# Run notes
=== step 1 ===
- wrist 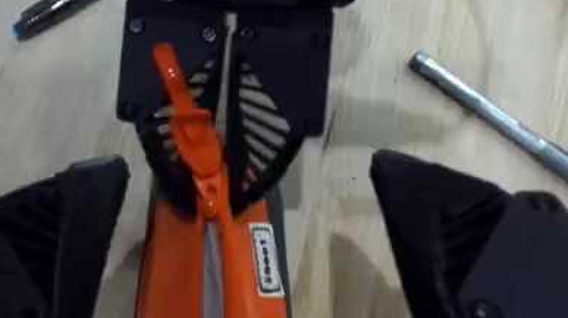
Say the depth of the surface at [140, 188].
About 319 mm.
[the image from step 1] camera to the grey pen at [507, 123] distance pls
About 348 mm.
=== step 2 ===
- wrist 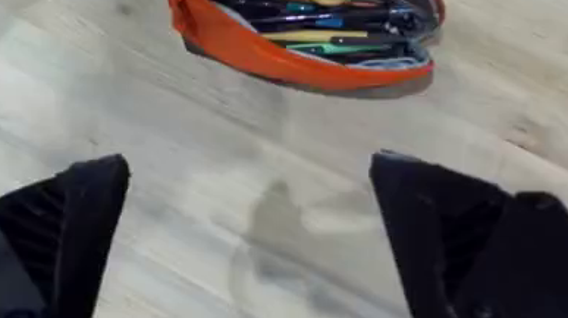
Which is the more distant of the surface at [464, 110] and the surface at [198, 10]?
The surface at [464, 110].
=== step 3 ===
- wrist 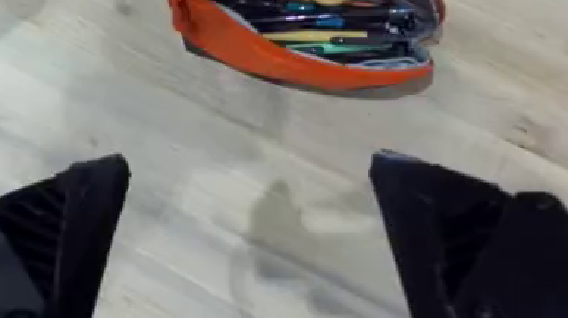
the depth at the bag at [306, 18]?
About 451 mm.
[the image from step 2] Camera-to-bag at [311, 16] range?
About 450 mm.
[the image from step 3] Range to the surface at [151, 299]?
About 491 mm.
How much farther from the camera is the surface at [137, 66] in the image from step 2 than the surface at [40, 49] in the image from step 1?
165 mm.
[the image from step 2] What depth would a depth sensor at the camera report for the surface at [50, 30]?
About 501 mm.
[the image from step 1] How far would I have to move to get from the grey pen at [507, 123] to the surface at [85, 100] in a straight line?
About 265 mm.
